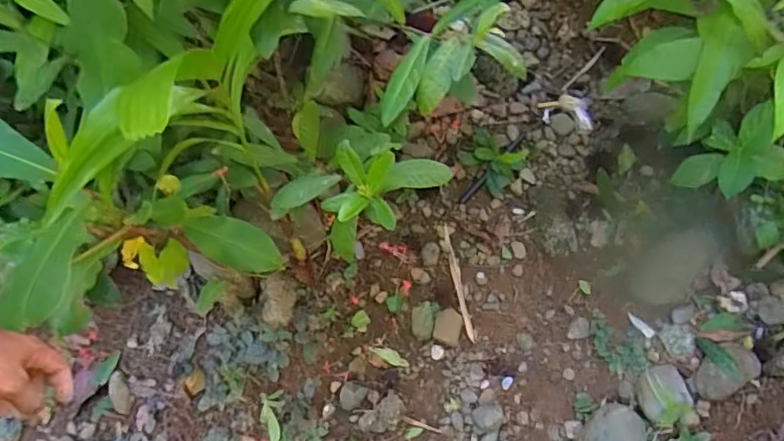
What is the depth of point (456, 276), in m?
1.06
